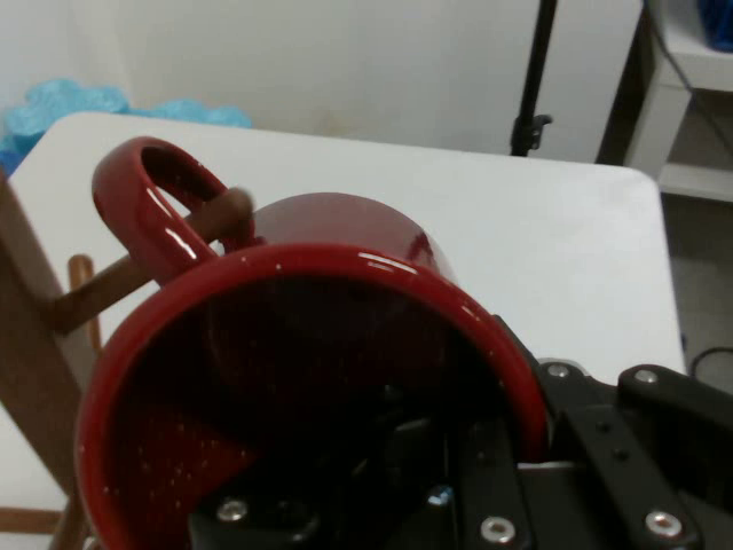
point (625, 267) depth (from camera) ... 22.3 in.
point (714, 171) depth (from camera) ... 46.1 in.
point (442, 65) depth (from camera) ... 41.3 in.
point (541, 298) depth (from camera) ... 21.5 in.
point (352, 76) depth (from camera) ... 42.2 in.
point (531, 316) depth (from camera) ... 21.0 in.
